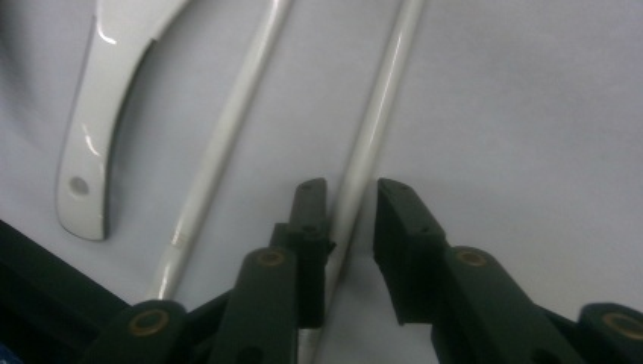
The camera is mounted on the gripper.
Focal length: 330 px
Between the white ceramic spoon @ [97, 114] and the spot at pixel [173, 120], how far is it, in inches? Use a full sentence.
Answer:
The spot at pixel [173, 120] and the white ceramic spoon @ [97, 114] are 0.8 inches apart.
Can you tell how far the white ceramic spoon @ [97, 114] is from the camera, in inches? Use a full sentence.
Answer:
The depth of the white ceramic spoon @ [97, 114] is 3.8 inches.
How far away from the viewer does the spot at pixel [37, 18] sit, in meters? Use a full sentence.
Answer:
The estimated depth of the spot at pixel [37, 18] from the camera is 0.106 meters.
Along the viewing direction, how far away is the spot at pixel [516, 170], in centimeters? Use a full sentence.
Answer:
The camera sees the spot at pixel [516, 170] at a depth of 10.9 centimeters.
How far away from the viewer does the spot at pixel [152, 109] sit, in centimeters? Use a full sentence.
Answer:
The z-distance from the camera to the spot at pixel [152, 109] is 10.9 centimeters.
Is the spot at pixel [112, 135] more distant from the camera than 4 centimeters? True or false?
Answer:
true
